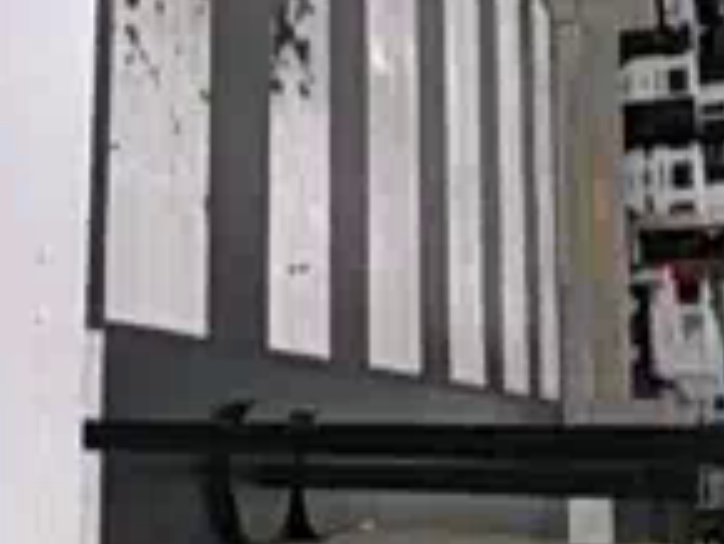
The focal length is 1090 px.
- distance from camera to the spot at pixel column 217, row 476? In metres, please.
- 2.130 m
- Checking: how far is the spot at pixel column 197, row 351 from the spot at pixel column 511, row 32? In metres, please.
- 3.316 m
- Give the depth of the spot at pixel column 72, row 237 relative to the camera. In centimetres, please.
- 43.0 cm
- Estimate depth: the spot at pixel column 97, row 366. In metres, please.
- 1.762 m
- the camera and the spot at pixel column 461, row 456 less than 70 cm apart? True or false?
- false
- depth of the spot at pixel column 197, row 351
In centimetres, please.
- 210.3 cm
